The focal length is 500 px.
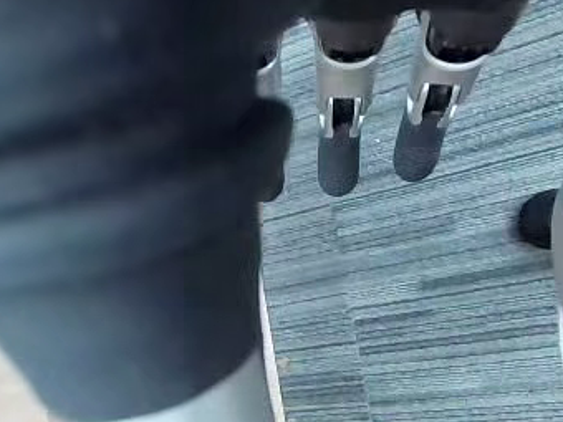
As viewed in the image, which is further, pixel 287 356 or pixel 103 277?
pixel 287 356

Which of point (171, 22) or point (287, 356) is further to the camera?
point (287, 356)

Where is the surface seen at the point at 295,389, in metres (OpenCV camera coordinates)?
(0.019, 0.239, 0.647)

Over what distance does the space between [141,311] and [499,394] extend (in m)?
0.602

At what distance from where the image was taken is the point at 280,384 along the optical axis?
2.155 ft

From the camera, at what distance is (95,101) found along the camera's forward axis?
44 mm

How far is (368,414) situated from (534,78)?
428mm

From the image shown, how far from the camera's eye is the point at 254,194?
2.22 inches

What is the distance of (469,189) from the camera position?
1.939ft

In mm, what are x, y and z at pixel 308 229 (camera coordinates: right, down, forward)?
(35, 24, 663)

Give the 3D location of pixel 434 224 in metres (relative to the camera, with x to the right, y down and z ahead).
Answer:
(0.180, 0.017, 0.603)

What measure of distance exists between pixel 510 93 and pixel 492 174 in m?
0.088

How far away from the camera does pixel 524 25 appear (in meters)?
0.589

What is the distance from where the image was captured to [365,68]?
0.482 feet

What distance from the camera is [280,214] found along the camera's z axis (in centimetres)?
68.1

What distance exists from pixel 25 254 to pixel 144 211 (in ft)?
0.037

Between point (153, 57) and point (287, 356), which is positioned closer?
point (153, 57)

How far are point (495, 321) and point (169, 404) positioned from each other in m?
0.581

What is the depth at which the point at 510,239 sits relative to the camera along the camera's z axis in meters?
0.568

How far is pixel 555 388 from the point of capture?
0.533m

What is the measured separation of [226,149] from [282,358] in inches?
25.26
